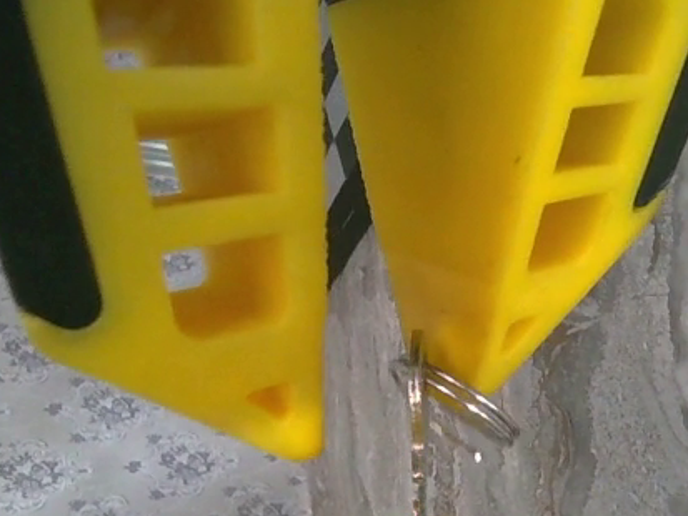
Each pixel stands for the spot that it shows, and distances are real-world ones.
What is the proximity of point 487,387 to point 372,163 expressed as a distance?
0.124 ft

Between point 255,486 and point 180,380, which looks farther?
point 255,486

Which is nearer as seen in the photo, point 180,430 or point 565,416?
point 565,416

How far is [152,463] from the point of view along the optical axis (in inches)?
23.83

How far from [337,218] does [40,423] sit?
0.33 meters

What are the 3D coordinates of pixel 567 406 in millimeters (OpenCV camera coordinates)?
(111, 74, 313)

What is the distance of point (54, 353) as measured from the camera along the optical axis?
5.4cm

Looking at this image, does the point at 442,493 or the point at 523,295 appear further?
the point at 442,493

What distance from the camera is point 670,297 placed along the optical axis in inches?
10.42

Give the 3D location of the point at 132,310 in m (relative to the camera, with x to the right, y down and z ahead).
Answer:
(-0.017, 0.004, 0.055)

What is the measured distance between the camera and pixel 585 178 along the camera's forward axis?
0.07m

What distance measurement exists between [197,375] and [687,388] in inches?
9.81

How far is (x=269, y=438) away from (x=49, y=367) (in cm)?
62.1

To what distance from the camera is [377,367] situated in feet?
1.63

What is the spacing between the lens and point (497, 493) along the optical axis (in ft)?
1.17

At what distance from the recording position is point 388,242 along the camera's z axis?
0.328ft

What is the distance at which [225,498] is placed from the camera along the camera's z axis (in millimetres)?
608

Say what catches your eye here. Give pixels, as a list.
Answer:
- key [417,471]
